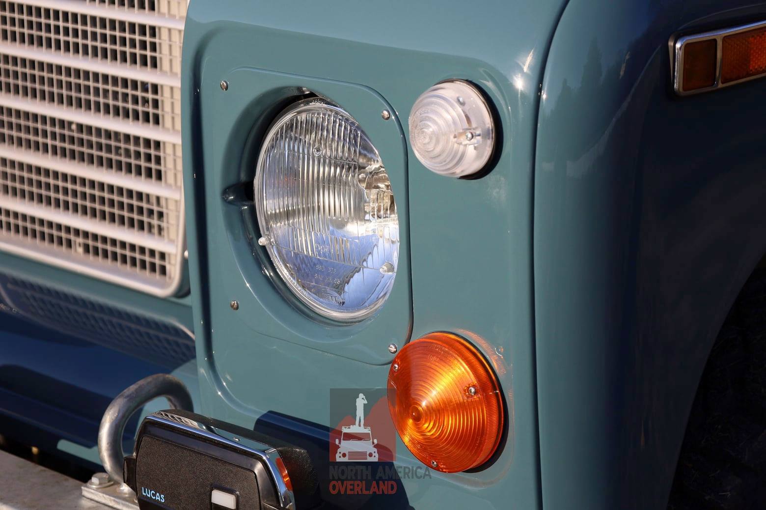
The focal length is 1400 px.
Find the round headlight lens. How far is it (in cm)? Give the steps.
Location: (328, 211)
Opposite edges: (300, 102), (355, 320)
Size in pixels = sqrt((355 - 300)^2 + (320 - 102)^2) = 225 px
True size ≈ 16.6 cm
Distance = focal length * true size / size in pixels = 1400 * 16.6 / 225 = 103.3 cm
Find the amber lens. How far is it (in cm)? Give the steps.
Location: (445, 402)
Opposite edges: (422, 337), (470, 467)
Size in pixels = sqrt((470 - 422)^2 + (467 - 337)^2) = 139 px
True size ≈ 9.6 cm
Distance = focal length * true size / size in pixels = 1400 * 9.6 / 139 = 96.7 cm
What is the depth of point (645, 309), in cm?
93.1
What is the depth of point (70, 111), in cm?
141.2
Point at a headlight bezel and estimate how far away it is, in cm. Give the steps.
Location: (278, 252)
Opposite edges: (292, 102), (335, 323)
Size in pixels = sqrt((335 - 292)^2 + (323 - 102)^2) = 225 px
True size ≈ 17.2 cm
Distance = focal length * true size / size in pixels = 1400 * 17.2 / 225 = 107.0 cm
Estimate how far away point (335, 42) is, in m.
0.977
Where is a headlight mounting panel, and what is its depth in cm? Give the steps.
Location: (242, 224)
Opposite edges: (258, 70), (327, 351)
Size in pixels = sqrt((327 - 258)^2 + (351 - 70)^2) = 289 px
True size ≈ 21.7 cm
Distance = focal length * true size / size in pixels = 1400 * 21.7 / 289 = 105.1 cm
